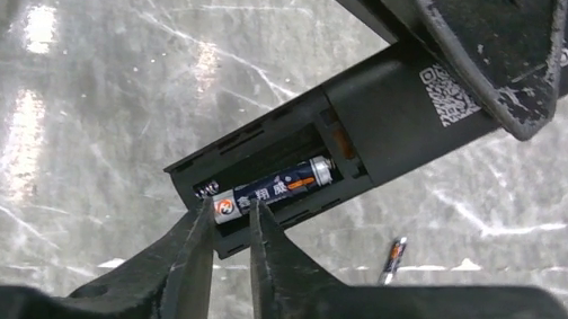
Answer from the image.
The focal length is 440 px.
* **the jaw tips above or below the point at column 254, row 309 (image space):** Above
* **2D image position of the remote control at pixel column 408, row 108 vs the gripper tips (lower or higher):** Higher
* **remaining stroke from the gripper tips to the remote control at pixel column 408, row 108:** 0.6 in
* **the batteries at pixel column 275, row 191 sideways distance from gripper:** Right by 0.6 in
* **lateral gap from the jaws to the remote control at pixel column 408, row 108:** Right by 2.1 in
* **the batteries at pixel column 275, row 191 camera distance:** 5.5 in
